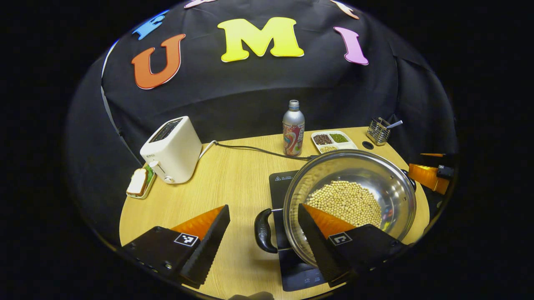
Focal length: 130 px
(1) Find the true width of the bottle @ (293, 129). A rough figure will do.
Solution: approx. 6 cm
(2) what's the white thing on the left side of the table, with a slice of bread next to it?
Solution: a white toaster
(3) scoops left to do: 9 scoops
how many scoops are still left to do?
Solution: there are 9 scoops left to do.
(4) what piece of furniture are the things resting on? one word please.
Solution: table
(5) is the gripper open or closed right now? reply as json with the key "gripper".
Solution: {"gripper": "open"}
